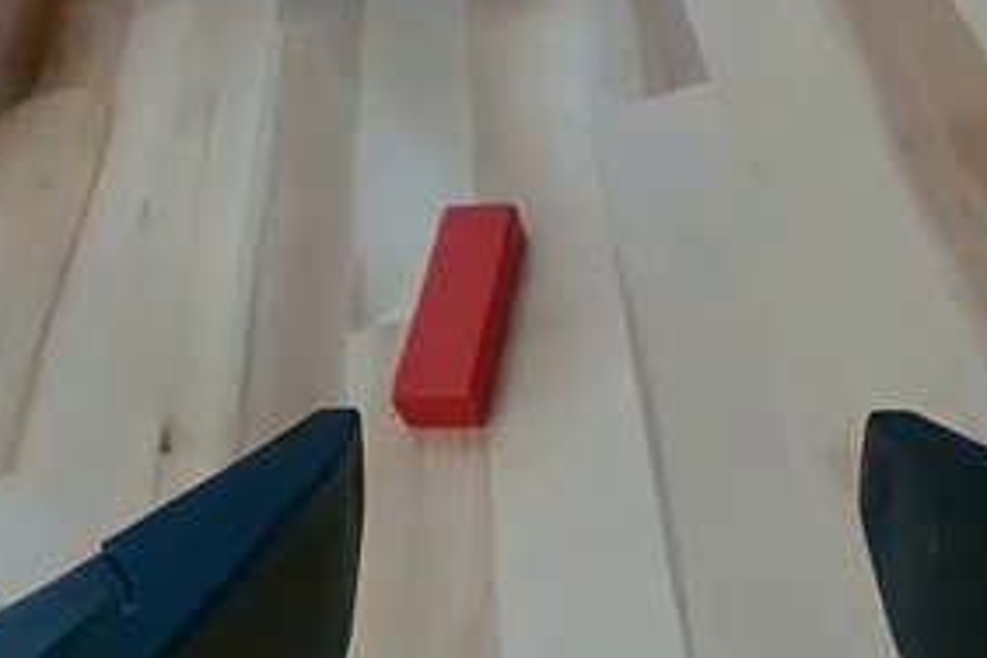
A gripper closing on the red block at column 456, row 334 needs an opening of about 0.027 m.
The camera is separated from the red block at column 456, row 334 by 0.327 m.
